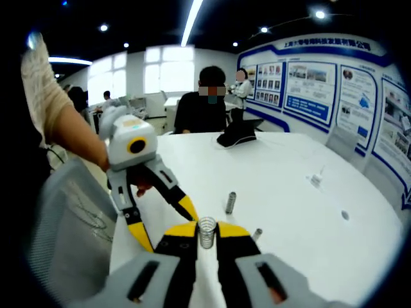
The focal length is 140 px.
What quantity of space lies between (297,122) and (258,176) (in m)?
2.40

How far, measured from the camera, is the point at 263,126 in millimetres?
3184

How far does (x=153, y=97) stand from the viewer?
3938mm

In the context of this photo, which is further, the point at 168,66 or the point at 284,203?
the point at 168,66

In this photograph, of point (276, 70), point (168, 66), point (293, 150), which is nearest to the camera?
point (293, 150)

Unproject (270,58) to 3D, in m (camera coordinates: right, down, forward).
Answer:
(1.514, -2.396, 2.313)

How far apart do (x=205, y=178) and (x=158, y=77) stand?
453.0 cm

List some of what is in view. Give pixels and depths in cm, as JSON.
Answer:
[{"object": "seated person", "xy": [206, 105], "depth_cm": 95.9}]

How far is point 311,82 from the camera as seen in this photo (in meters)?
1.50

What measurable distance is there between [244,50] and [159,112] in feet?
11.85

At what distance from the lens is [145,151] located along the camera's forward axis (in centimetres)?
17.3

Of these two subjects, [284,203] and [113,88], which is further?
[113,88]

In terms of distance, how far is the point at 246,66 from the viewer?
3.41m

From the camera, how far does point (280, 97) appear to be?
2387 millimetres

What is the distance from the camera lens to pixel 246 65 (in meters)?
3.38

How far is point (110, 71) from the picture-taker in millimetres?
2965

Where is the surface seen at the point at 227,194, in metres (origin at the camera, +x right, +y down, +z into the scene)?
(0.051, 0.090, 0.332)

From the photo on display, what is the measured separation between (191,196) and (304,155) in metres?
0.59
